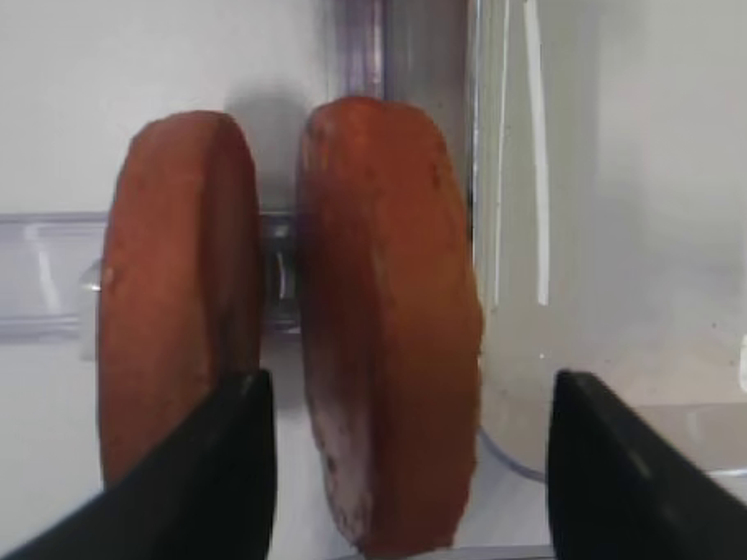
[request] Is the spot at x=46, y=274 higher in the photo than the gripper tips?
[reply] Yes
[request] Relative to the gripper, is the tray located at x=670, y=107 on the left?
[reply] No
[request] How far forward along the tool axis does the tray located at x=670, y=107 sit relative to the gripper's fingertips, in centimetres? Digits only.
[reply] 11.3
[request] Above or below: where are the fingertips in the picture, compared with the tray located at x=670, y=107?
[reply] Below
